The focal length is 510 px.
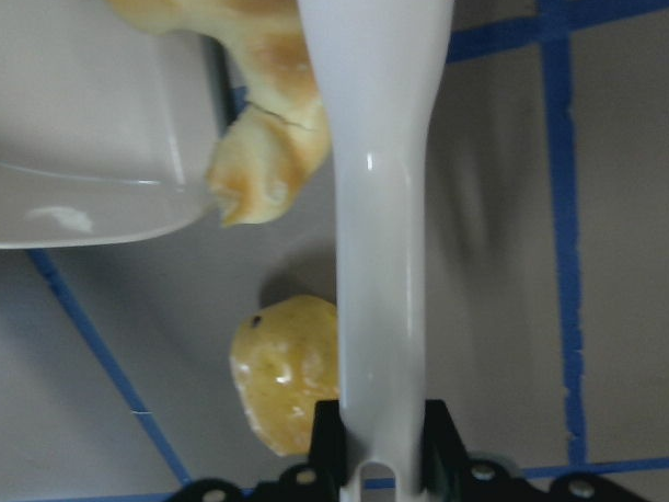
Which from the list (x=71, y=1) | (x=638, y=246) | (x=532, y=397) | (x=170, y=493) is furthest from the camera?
(x=170, y=493)

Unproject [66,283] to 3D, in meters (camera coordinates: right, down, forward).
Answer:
(-0.132, 0.016, 0.252)

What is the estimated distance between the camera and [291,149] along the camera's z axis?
16.3cm

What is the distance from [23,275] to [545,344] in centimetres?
25.6

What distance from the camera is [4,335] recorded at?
27.7 cm

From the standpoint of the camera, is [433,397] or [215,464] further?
[215,464]

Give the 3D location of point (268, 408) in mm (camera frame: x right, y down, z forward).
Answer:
(-26, 63, 203)

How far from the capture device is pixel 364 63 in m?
0.113

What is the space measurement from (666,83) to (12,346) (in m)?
0.331

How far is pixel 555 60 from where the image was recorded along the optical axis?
0.173 metres

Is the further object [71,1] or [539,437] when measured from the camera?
[539,437]

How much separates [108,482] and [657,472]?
1.113ft

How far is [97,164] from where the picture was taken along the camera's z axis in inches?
8.33

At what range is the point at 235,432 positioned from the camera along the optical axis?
30.0 cm

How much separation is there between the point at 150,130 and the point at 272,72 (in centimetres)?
7.2

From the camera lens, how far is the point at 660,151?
18.5 centimetres

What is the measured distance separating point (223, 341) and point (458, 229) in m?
0.131

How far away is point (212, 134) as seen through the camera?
19.9cm

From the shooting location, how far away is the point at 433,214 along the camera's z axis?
0.210 metres

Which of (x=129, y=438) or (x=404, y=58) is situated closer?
(x=404, y=58)

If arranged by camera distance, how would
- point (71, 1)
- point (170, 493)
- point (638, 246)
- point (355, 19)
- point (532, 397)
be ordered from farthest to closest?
point (170, 493) > point (532, 397) > point (638, 246) > point (71, 1) > point (355, 19)

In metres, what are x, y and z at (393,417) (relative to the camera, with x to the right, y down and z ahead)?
(0.015, 0.042, 0.129)

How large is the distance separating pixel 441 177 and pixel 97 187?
0.144 m
